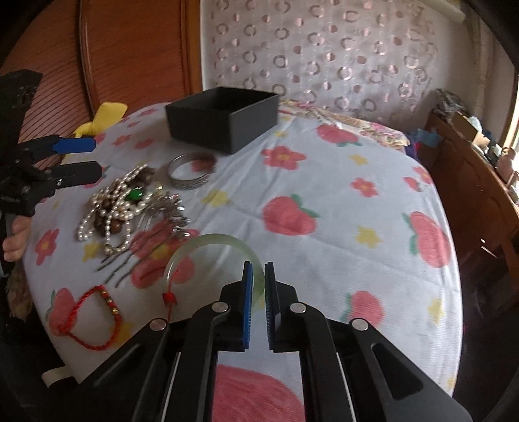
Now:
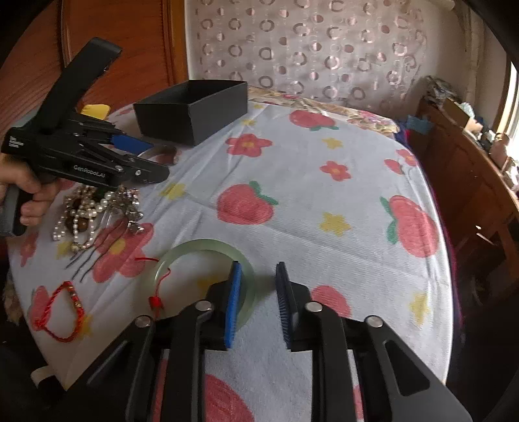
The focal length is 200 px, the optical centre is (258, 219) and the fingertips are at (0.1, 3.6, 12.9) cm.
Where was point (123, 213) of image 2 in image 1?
[164, 218]
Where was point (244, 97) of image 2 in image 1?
[275, 109]
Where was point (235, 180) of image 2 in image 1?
[277, 192]
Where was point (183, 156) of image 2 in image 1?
[220, 164]
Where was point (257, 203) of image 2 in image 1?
[300, 215]
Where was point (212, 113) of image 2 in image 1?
[249, 123]
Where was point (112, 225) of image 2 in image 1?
[151, 229]
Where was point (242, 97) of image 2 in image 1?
[274, 109]
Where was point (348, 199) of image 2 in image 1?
[377, 214]
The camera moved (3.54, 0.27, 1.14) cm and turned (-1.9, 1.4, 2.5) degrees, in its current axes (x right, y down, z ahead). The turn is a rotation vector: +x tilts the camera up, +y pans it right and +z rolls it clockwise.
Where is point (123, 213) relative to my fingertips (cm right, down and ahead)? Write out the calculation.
In image 1: (164, 218)
Lens distortion: too large to triangulate
Depth ≈ 16.0 cm
Right of the camera ≈ -13.0 cm
Down from the camera ≈ -0.5 cm
Offset = (right, down, depth) - fingertips = (-13.0, -0.5, 16.0) - (0.1, 3.6, 12.9) = (-13.1, -4.1, 3.1) cm
Between the fingers? no
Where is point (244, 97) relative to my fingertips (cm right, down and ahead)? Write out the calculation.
In image 1: (275, 109)
Lens distortion: too large to triangulate
Depth ≈ 26.6 cm
Right of the camera ≈ -2.2 cm
Down from the camera ≈ -18.6 cm
Offset = (right, down, depth) - fingertips = (-2.2, -18.6, 26.6) - (0.1, 3.6, 12.9) = (-2.3, -22.2, 13.7) cm
Between the fingers? no
